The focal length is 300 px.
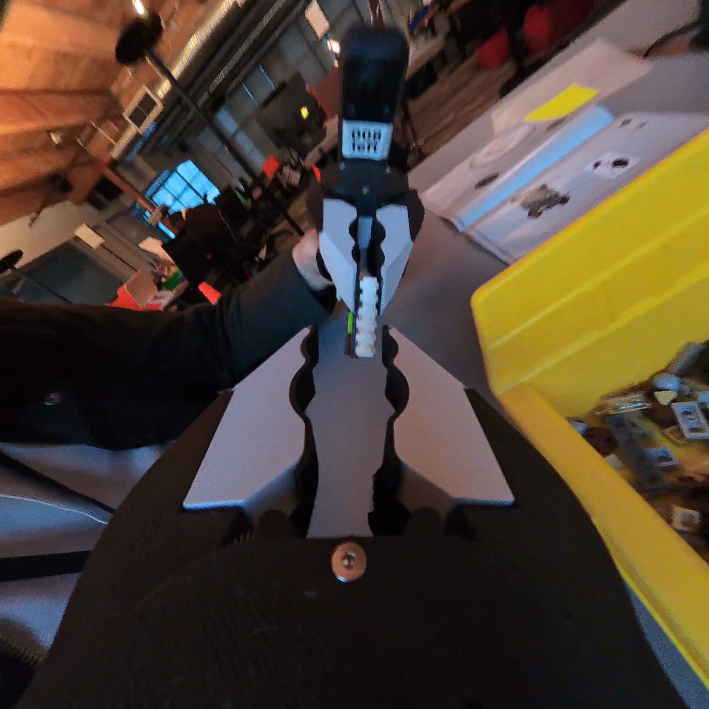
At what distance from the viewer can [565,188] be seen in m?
0.280

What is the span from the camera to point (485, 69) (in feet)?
11.497

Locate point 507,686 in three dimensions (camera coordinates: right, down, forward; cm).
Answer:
(2.0, 4.3, 3.8)

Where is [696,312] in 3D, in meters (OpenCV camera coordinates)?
(0.151, -0.018, 0.131)

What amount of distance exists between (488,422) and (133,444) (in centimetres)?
37.7

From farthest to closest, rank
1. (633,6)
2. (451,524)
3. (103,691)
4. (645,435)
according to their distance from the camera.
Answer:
(633,6) > (645,435) > (451,524) > (103,691)

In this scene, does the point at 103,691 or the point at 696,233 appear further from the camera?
the point at 696,233

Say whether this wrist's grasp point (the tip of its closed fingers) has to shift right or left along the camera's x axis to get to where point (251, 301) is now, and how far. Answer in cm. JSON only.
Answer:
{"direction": "left", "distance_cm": 13.1}

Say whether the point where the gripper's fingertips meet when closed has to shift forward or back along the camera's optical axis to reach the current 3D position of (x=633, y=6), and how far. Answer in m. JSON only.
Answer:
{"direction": "forward", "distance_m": 0.284}

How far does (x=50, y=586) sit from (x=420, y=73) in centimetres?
198.1

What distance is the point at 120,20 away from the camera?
425.7 centimetres

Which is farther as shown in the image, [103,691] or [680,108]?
[680,108]

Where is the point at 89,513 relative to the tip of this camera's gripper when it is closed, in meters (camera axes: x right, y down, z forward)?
(-0.240, 0.158, 0.118)

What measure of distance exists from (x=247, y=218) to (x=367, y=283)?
12.602 ft

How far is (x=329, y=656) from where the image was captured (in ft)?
0.133

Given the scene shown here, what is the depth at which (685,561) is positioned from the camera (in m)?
0.082

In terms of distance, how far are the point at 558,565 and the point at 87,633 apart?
0.255ft

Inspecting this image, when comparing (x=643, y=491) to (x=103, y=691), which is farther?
(x=643, y=491)

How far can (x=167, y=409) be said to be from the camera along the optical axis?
0.358 metres

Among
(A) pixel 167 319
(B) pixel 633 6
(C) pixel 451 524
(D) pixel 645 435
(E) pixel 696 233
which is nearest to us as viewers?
(C) pixel 451 524

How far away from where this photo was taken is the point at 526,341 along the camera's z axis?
13.1 centimetres

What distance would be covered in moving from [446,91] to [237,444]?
218.38 inches

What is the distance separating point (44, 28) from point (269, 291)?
18.026ft

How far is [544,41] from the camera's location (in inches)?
100.16

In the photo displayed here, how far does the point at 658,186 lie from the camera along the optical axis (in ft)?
0.343

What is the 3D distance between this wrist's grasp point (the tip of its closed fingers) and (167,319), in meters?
0.359

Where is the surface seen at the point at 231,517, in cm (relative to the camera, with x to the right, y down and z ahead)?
(-2.5, 3.3, 6.0)
